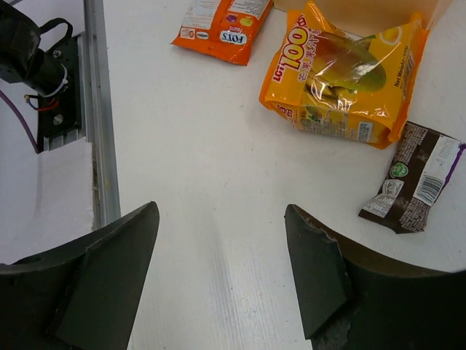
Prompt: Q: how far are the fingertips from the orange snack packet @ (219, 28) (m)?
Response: about 0.35 m

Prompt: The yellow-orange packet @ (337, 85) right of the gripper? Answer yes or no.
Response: yes

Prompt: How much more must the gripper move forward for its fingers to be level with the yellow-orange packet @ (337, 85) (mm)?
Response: about 168 mm

